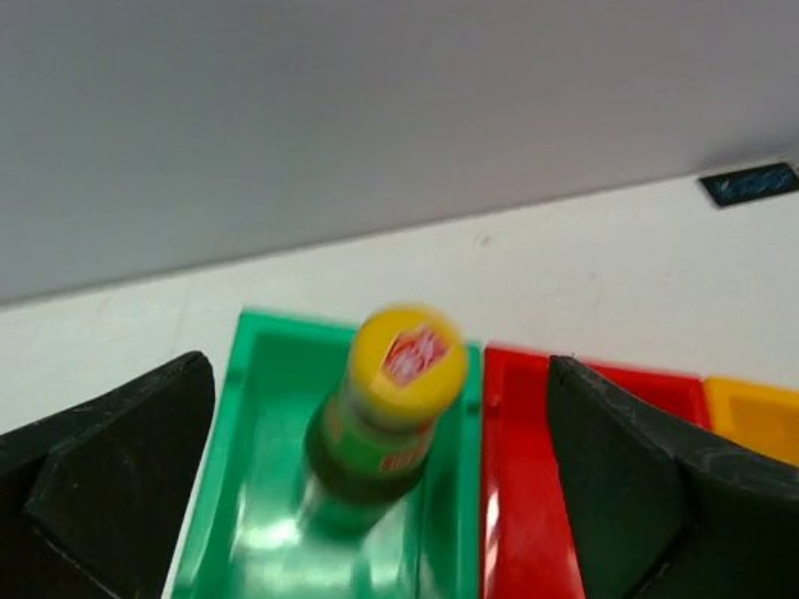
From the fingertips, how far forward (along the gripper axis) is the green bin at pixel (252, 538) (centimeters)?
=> 1.6 cm
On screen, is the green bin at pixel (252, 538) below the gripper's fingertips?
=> yes
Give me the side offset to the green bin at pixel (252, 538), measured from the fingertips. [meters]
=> 0.069 m left
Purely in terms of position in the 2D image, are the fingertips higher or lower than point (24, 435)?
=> higher
